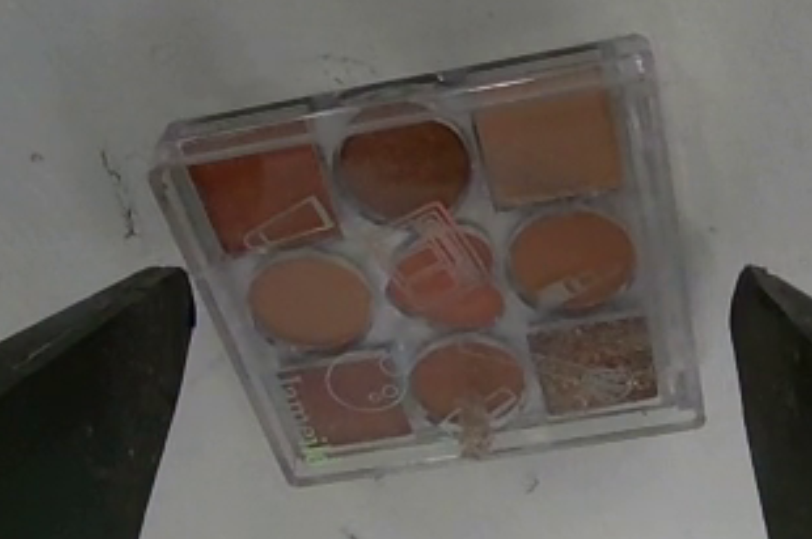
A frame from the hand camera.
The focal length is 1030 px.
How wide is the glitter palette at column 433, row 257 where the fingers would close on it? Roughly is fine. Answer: 74 millimeters wide.
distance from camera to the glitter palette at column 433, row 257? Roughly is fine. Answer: Roughly 156 millimeters.
